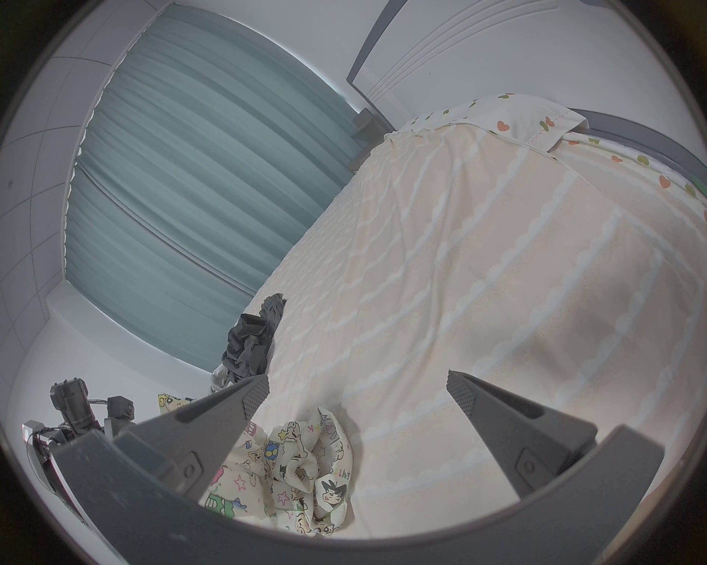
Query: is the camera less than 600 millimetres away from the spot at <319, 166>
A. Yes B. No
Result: B
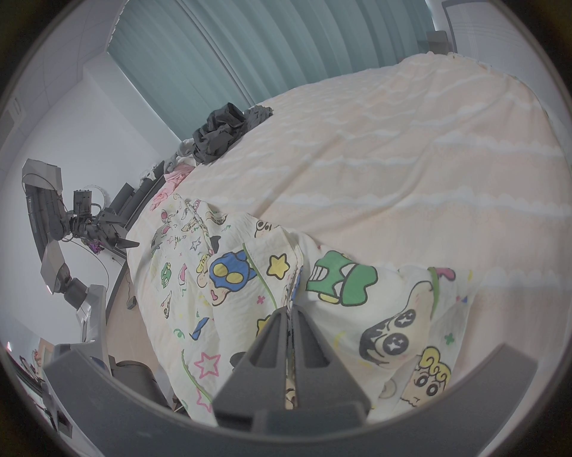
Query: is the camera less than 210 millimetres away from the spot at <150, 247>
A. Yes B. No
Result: B
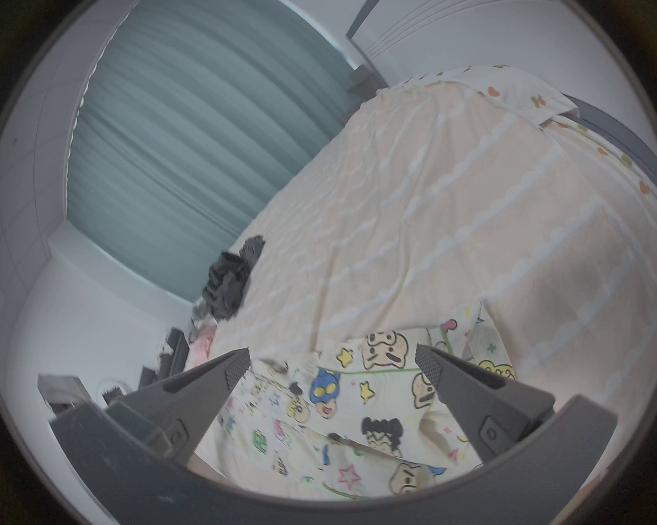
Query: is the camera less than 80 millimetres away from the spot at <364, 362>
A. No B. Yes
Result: A
